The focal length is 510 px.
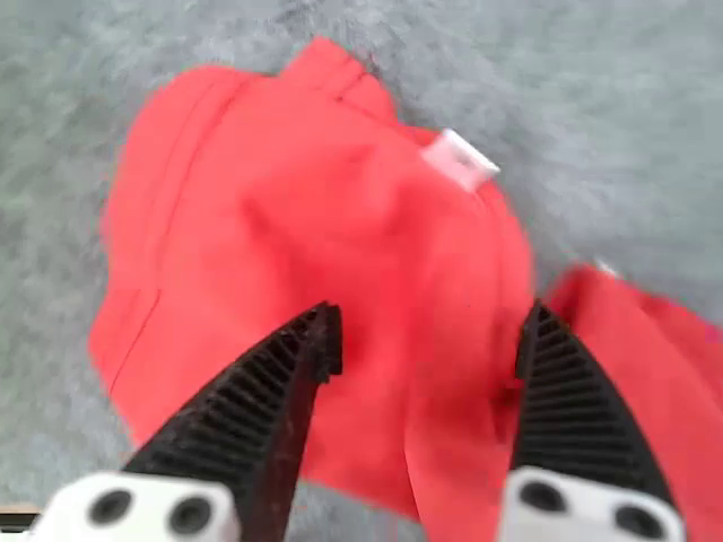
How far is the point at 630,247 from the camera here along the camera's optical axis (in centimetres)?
16.9

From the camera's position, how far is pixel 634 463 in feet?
0.26

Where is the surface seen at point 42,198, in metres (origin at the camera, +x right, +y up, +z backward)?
(-0.104, 0.022, -0.171)

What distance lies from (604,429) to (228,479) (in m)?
0.06

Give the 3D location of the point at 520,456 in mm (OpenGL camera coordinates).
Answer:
(27, -31, -84)

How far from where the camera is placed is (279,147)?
0.499ft

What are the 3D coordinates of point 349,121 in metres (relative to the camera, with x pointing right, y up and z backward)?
(-0.002, 0.041, -0.148)

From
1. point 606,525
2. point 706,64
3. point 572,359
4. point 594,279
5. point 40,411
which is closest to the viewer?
point 606,525

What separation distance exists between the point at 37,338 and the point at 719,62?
24.5cm

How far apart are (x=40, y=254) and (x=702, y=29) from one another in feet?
0.72

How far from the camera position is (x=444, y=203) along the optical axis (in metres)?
0.15

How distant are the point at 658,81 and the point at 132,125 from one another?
0.510ft

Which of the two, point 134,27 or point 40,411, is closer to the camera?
point 134,27

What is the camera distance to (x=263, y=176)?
0.507 ft

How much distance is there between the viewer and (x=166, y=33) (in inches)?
5.79

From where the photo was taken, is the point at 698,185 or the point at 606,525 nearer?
the point at 606,525

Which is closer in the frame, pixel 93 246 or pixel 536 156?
pixel 536 156

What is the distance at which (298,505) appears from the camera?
233 millimetres

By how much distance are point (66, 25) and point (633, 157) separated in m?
0.17

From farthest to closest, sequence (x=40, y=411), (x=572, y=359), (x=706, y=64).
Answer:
(x=40, y=411) > (x=706, y=64) > (x=572, y=359)

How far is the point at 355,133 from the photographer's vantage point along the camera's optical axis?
14.9 centimetres

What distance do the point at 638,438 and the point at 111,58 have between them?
162 mm

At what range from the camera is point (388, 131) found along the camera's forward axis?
0.15 m
